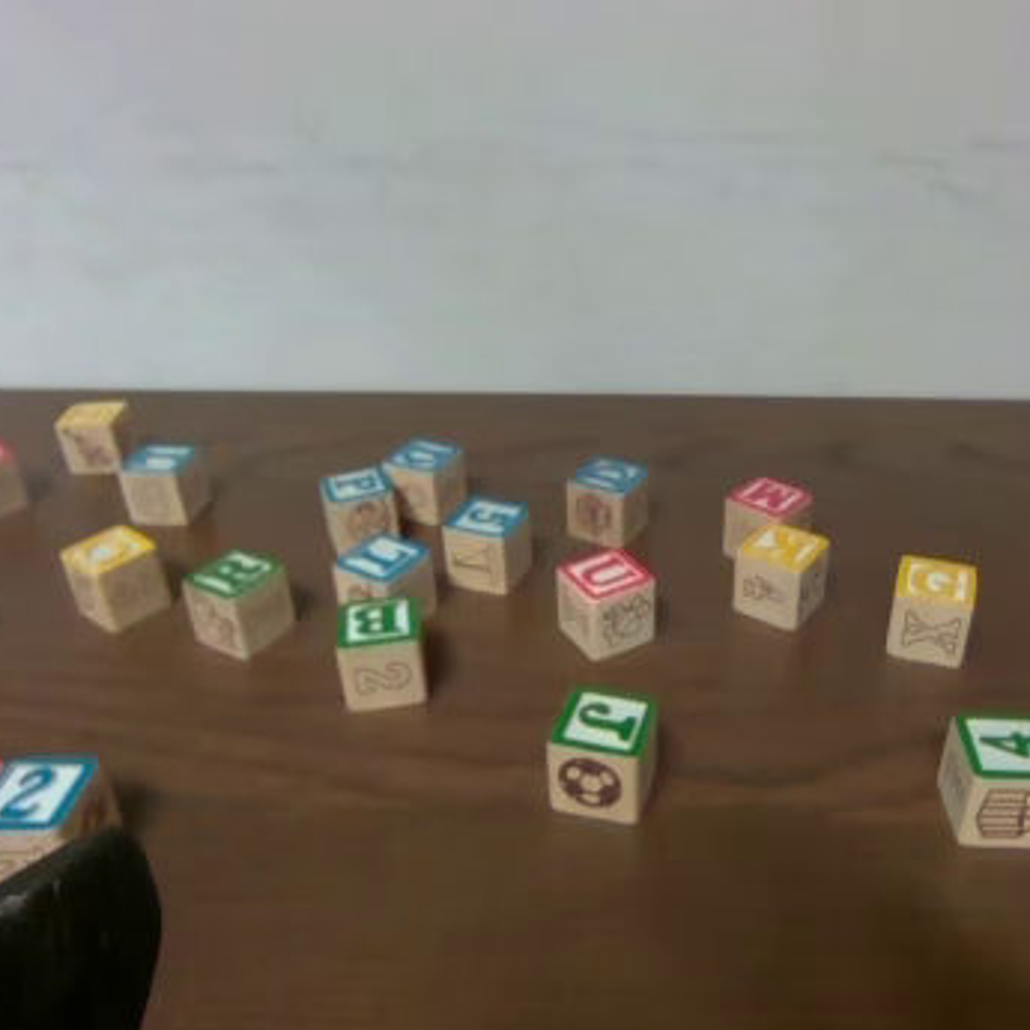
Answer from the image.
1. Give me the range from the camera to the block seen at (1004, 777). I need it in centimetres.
approximately 29.5 centimetres
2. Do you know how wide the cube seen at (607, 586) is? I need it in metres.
approximately 0.039 metres
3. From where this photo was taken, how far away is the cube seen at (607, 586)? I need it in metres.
approximately 0.385 metres
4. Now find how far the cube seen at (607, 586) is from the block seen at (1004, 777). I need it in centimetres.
approximately 16.0 centimetres
